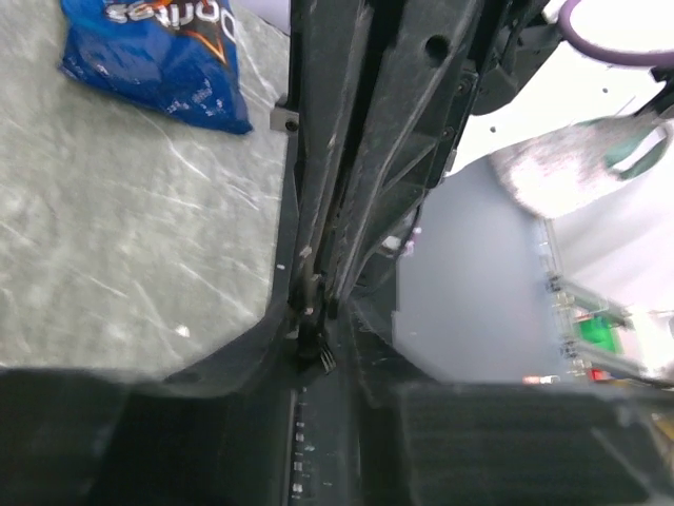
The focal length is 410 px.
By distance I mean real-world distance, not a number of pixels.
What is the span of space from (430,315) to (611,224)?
1.043 meters

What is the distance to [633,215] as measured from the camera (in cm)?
120.3

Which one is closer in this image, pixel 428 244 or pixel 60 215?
pixel 60 215

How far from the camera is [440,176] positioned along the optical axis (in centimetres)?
16.5

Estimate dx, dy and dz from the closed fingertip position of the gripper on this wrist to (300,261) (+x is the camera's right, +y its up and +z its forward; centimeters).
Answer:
(-0.4, 1.6, -3.4)

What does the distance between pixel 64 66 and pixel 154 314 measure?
20.8 cm

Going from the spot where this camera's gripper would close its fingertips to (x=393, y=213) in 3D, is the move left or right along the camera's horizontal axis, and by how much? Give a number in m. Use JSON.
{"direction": "right", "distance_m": 0.028}

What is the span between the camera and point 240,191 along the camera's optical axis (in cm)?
41.7

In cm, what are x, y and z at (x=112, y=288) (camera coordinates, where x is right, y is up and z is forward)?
(-17.0, -2.5, 31.2)

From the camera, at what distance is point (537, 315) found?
67.7 cm

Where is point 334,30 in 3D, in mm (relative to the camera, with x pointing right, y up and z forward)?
(0, 63, 114)

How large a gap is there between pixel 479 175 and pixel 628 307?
466 mm

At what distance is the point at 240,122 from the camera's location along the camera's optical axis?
0.427 m

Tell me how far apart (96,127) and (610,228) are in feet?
4.559

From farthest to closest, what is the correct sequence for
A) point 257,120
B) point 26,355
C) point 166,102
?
point 257,120 > point 166,102 > point 26,355

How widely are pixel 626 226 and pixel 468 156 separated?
113.5 cm

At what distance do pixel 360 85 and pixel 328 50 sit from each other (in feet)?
0.043

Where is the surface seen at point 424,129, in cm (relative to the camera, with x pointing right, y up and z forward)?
(3.2, 4.5, 14.8)

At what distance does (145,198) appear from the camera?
0.354 m

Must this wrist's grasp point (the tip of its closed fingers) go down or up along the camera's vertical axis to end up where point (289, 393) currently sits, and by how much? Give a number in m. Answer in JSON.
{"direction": "down", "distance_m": 0.019}

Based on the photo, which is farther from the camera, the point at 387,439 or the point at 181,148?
the point at 181,148

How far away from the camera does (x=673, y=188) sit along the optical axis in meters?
1.110

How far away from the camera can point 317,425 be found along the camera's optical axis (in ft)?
1.209

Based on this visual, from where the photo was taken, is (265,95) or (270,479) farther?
(265,95)

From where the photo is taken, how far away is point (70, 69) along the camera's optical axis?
1.060ft

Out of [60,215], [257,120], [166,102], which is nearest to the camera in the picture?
[60,215]

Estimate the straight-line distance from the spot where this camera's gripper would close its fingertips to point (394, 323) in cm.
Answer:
33.6
